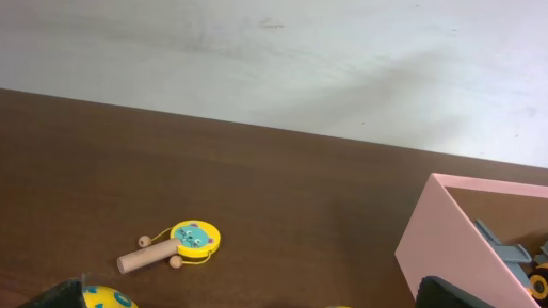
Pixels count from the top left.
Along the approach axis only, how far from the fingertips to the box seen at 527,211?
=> About 8.4 in along the axis.
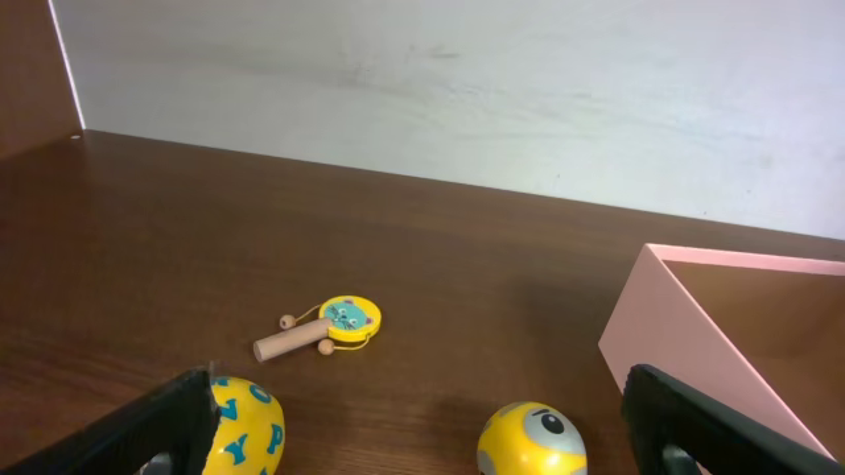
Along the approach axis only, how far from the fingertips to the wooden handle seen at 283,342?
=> About 6.7 in along the axis.
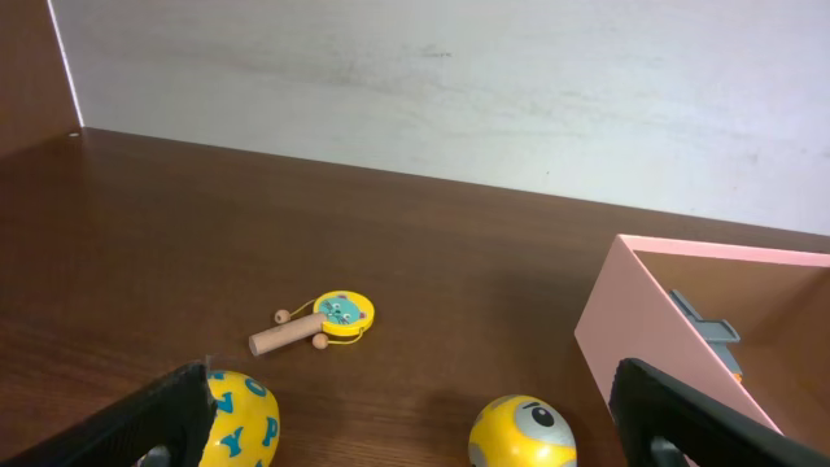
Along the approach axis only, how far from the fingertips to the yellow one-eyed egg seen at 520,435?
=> About 3.1 in along the axis.
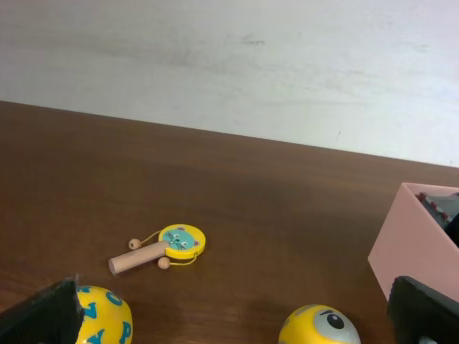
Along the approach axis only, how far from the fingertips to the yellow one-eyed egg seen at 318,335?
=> About 3.1 in along the axis.
